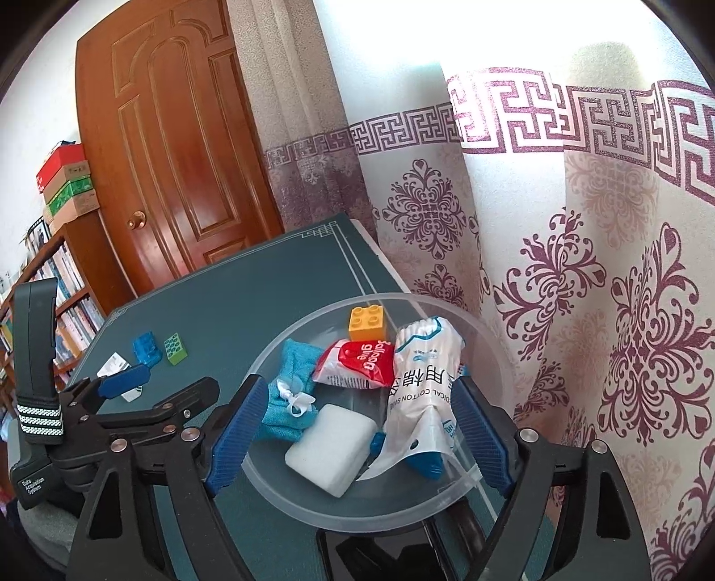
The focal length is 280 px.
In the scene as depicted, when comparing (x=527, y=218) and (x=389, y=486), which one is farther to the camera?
(x=389, y=486)

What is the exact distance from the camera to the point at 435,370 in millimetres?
155

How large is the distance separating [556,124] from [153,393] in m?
0.493

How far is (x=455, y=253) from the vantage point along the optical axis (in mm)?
368

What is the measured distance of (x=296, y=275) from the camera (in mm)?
452

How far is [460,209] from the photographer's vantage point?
0.308 m

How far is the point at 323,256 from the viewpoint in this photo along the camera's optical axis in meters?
0.488

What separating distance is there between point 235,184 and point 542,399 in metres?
1.048

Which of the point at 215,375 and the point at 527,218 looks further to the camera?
the point at 215,375

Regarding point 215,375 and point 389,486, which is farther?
point 215,375

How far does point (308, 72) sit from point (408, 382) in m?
0.627

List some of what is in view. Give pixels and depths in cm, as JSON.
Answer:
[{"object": "sponge", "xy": [330, 444], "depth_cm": 16.7}, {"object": "bowl", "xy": [267, 474], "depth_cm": 15.8}]

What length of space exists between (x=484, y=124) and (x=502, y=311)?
120 millimetres

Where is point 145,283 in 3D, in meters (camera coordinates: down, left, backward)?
(-0.084, 0.918, -0.920)

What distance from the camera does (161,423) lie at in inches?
4.12

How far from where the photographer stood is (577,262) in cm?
16.9

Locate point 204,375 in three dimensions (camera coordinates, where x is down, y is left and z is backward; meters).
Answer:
(0.092, 0.197, -0.303)

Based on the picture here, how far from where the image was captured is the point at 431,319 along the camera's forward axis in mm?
200
